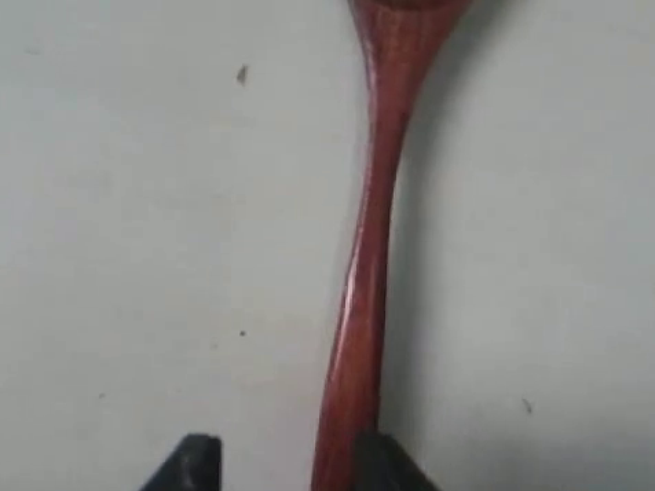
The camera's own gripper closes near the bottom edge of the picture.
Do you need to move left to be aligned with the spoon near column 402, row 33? no
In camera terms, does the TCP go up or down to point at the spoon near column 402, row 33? up
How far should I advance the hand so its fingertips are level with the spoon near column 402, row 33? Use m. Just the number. 0.067
